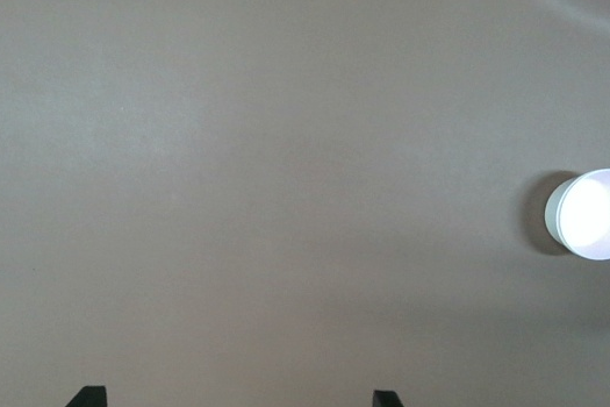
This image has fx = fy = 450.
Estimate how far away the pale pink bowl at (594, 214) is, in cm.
59.8
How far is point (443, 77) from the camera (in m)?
0.603
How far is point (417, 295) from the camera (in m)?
0.644
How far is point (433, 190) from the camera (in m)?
0.624
